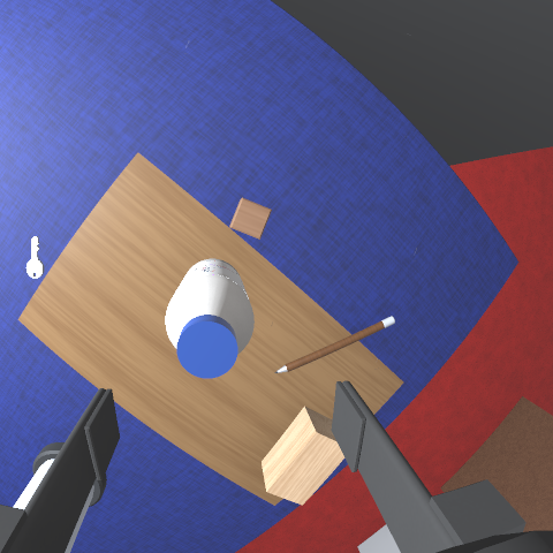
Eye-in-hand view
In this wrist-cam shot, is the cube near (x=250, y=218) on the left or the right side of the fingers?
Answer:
Right.
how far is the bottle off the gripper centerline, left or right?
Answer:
Left by 0.2 inches.
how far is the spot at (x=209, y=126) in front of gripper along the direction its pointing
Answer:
9.7 inches.
